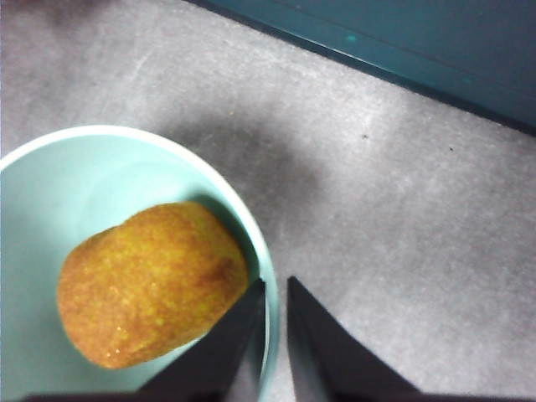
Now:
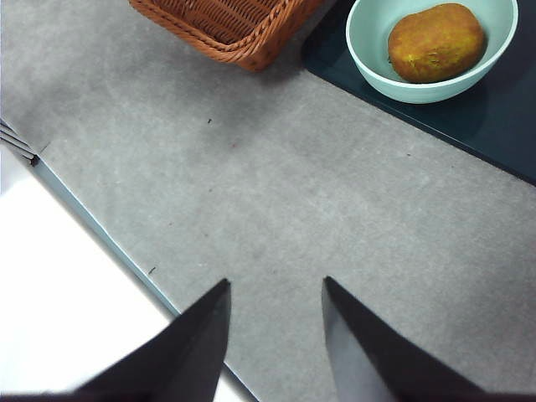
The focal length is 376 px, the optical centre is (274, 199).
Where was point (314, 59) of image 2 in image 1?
out of view
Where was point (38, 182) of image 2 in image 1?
out of view
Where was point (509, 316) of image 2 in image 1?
out of view
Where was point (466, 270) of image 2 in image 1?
[506, 352]
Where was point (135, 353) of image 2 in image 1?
on the gripper
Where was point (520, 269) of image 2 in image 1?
out of view
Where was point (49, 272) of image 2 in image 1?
out of view
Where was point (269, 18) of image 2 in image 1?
out of view
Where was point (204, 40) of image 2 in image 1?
out of view
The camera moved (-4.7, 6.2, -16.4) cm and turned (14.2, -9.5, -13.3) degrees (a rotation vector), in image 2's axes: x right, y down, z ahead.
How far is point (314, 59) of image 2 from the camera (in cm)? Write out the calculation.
Same point in image 1: out of view, so can't triangulate
Estimated depth ≈ 37.3 cm
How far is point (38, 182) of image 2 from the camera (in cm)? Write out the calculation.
Same point in image 1: out of view, so can't triangulate
Estimated depth ≈ 42.2 cm
